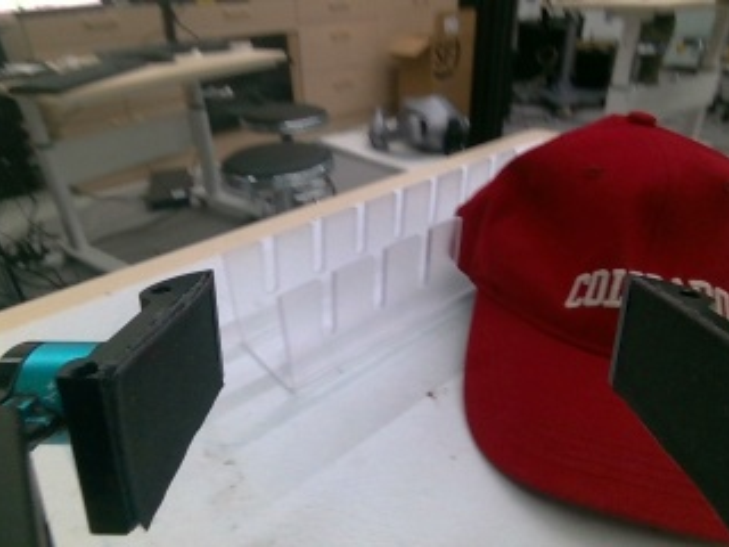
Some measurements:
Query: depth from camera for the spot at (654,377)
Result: Approx. 8.7 cm
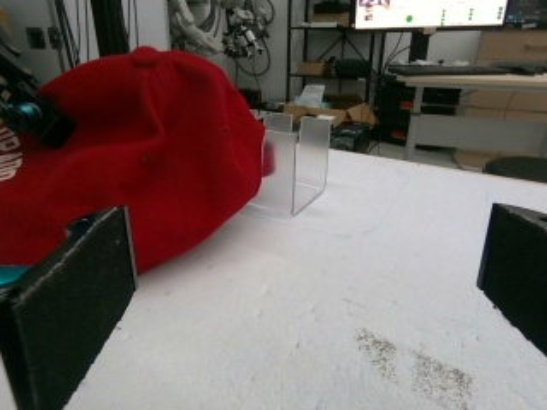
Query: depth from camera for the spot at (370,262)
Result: Approx. 23.8 cm
